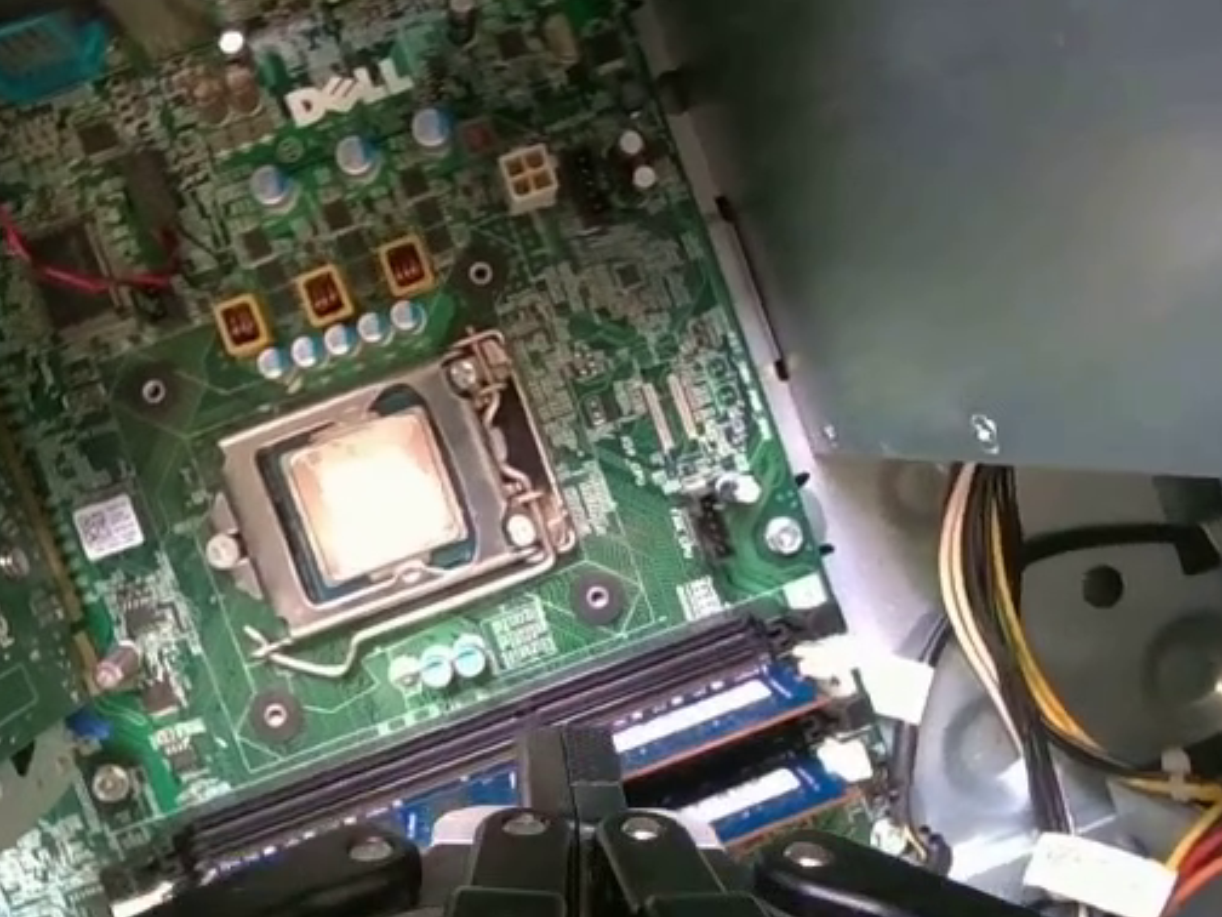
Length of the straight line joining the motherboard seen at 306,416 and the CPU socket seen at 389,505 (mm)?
Approx. 26 mm.
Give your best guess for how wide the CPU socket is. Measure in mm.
Approx. 71 mm.
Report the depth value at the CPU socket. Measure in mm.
Approx. 204 mm.
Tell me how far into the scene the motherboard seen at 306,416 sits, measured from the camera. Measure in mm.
Approx. 204 mm.
